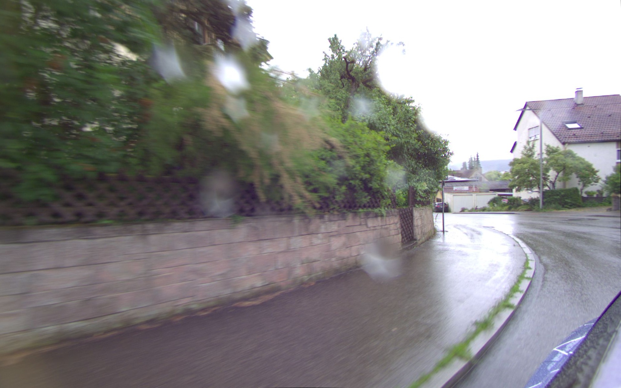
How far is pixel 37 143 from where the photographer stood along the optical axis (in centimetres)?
317

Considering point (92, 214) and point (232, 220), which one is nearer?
point (92, 214)

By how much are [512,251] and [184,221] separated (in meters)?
7.80

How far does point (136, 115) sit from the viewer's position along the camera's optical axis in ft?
12.2

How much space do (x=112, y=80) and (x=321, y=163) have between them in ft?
10.3

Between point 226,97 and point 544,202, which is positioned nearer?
point 226,97

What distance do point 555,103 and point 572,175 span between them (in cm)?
1094

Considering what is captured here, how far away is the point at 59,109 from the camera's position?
9.74 feet

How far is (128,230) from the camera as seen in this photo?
341 cm

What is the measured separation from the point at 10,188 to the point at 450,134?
1204cm

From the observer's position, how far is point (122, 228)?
3.39m

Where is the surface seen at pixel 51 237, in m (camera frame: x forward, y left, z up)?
(3.00, 2.38, -0.42)

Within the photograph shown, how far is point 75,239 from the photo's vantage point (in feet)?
10.2

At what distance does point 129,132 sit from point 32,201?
45.2 inches

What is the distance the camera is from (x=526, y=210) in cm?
2709

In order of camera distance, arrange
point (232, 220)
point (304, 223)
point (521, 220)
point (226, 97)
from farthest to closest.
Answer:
point (521, 220) > point (304, 223) > point (232, 220) > point (226, 97)

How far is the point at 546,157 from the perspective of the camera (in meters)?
27.5

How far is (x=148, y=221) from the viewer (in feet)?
11.6

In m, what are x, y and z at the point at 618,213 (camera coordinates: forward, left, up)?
(17.21, -16.75, -1.18)

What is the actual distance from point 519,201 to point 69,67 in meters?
35.0

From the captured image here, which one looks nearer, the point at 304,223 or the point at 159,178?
the point at 159,178

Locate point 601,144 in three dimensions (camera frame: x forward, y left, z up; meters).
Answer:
(27.14, -24.97, 3.75)

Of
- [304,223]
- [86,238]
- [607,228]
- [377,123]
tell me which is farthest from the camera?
[607,228]
